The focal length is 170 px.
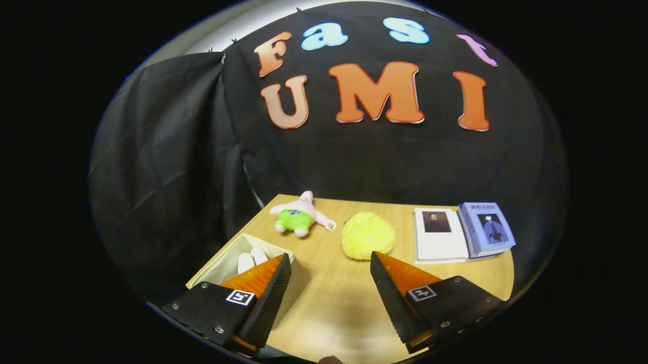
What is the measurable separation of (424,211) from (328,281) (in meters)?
0.461

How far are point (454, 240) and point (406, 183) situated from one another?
1.274 feet

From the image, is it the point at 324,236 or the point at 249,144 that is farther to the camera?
the point at 249,144

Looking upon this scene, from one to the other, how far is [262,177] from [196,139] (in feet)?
1.938

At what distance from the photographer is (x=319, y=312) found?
315 mm

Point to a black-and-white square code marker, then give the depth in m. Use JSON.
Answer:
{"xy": [240, 297], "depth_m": 0.062}

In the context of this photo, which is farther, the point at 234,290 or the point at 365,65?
the point at 365,65

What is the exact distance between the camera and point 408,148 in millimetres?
634

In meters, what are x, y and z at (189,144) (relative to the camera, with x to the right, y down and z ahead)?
(-0.850, -0.311, 0.715)

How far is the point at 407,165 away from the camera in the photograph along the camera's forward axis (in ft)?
2.231

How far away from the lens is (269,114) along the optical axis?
84.2cm

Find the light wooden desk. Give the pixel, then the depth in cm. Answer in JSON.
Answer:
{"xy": [334, 295], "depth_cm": 36.3}

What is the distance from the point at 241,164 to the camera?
3.619 feet

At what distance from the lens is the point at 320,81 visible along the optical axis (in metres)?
0.620

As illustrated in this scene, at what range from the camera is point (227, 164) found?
102.2cm

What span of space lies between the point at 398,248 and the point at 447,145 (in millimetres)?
516

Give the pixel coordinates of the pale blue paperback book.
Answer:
[489,228]

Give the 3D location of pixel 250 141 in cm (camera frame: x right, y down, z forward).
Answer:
(-53.4, -36.7, 100.6)

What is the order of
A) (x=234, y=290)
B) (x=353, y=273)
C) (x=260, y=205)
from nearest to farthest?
(x=234, y=290) → (x=353, y=273) → (x=260, y=205)

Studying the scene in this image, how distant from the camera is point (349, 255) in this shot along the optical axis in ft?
1.429
